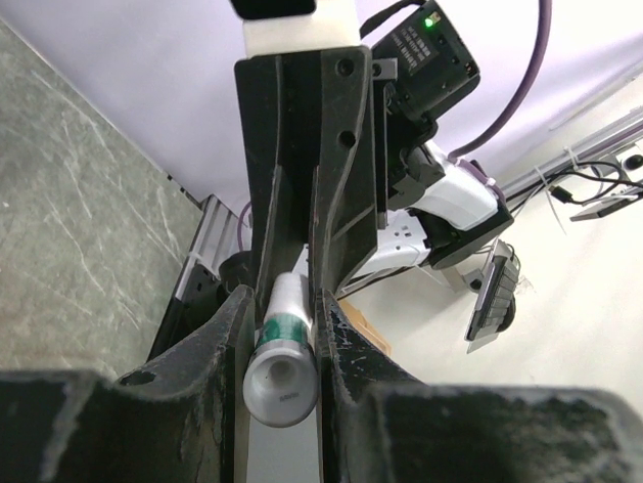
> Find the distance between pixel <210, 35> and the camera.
Approx. 25 inches.
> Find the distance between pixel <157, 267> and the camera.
Approx. 23 inches.
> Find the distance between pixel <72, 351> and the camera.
Approx. 17 inches.
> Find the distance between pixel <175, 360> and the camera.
Approx. 3 inches.
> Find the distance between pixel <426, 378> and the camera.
Approx. 55 inches.
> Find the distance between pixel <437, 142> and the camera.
Approx. 31 inches.
